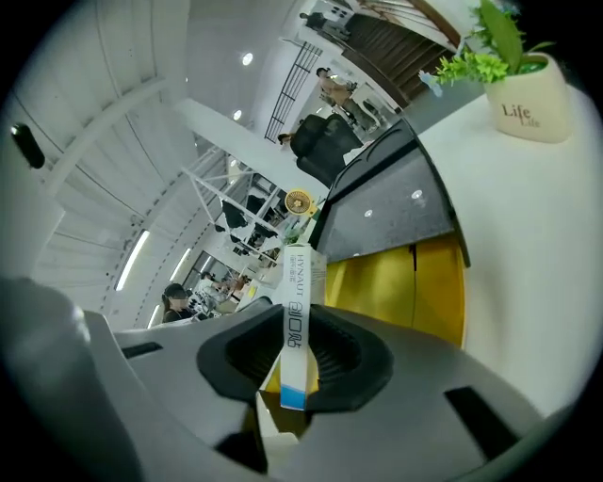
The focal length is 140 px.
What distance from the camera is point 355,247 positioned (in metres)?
0.162

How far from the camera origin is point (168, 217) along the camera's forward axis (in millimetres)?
2633

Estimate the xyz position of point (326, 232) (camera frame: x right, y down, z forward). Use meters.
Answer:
(0.047, -0.008, 0.247)

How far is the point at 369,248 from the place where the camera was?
14.0cm

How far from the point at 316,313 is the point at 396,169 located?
0.657 ft

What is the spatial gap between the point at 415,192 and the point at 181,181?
138.20 inches

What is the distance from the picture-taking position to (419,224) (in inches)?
3.86

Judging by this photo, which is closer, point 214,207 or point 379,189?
point 379,189

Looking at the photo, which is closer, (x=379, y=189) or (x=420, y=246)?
(x=420, y=246)

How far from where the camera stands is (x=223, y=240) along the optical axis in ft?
18.609

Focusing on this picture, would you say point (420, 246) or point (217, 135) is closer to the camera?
point (420, 246)

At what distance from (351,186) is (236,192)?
5.939 ft

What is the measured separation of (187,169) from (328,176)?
142.1cm

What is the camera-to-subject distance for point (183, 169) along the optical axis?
1171 mm

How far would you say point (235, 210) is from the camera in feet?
4.783

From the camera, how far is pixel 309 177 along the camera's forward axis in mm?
1449

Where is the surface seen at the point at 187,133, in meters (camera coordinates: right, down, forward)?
(-1.619, -1.506, 1.449)

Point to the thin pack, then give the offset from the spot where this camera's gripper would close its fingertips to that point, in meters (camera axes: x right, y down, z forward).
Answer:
[297, 311], offset (0.005, -0.001, -0.011)
